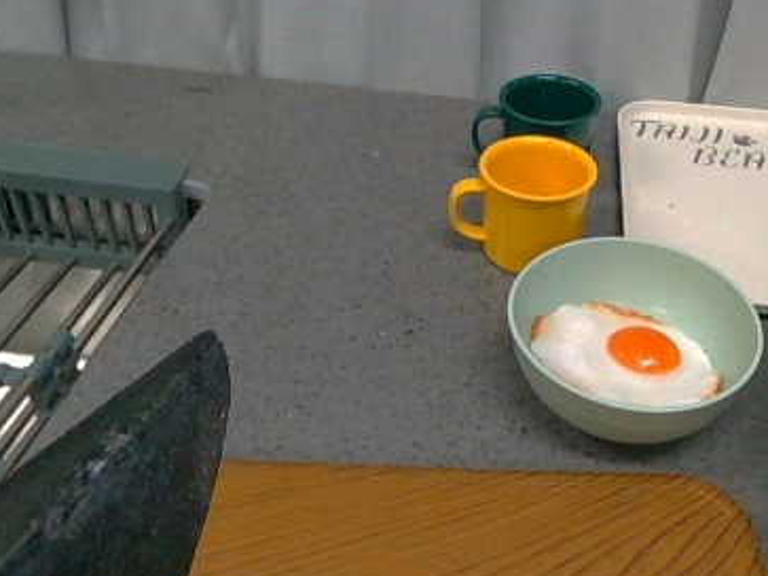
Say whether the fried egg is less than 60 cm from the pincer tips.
yes
